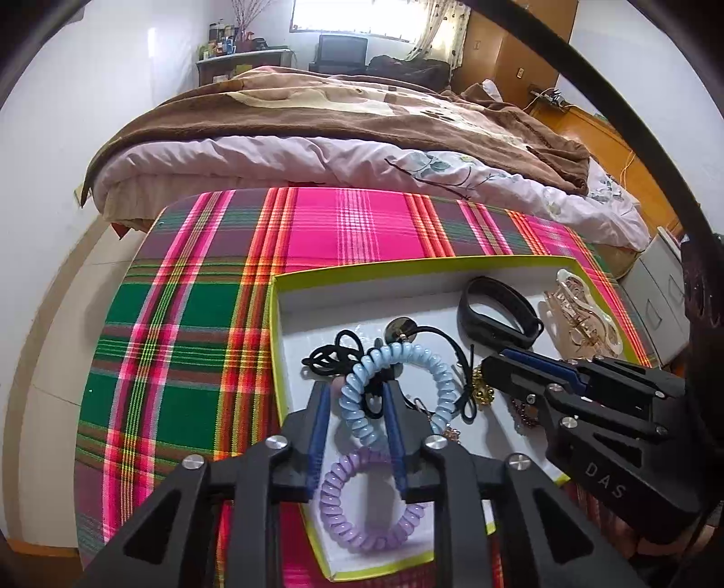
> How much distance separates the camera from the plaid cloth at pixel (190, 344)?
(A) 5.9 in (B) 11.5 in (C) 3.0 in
(A) 5.9 in
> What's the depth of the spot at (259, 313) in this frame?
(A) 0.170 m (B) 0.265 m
(A) 0.170 m
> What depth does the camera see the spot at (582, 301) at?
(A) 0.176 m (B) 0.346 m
(A) 0.176 m
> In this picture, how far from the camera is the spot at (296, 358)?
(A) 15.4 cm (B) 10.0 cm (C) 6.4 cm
(A) 15.4 cm
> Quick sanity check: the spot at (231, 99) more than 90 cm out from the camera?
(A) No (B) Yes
(A) No
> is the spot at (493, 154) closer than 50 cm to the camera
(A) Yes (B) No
(B) No
